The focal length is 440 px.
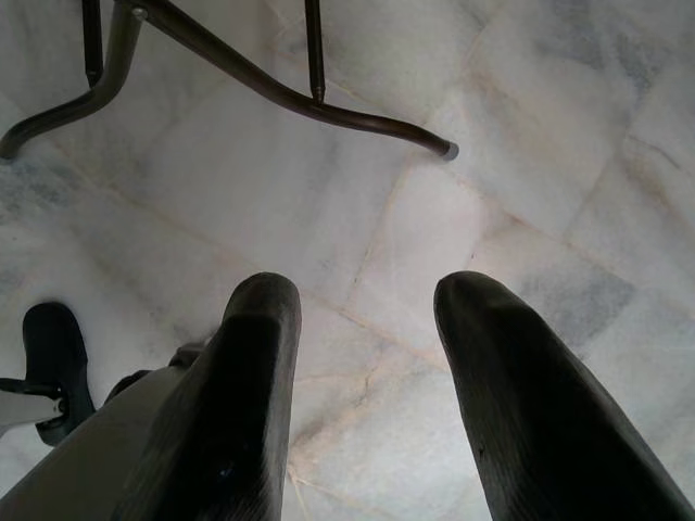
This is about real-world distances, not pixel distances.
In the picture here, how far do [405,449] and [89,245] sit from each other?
54.3cm

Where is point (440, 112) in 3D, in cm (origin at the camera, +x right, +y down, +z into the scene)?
(13.5, -21.2, 64.6)

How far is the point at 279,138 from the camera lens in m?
0.63

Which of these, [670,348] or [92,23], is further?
[670,348]

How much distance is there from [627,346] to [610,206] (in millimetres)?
217

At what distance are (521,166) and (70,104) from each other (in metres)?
0.64

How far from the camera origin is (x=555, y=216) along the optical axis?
656 mm

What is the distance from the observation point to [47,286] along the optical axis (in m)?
0.61

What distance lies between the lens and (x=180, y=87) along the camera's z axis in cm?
61.6

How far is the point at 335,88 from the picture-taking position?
63.5 cm

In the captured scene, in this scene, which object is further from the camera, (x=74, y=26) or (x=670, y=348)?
(x=670, y=348)

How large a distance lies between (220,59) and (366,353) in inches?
17.12

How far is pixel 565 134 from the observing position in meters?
0.66

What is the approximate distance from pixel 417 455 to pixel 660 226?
0.50 m

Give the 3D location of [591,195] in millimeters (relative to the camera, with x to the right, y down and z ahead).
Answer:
(365, -91, 658)

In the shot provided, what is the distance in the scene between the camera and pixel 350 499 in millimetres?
651

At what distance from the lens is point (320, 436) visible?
25.45 inches

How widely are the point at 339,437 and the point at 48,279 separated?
473 millimetres

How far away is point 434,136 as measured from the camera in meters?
0.63

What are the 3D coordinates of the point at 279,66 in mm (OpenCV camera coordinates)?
(-100, -272, 627)
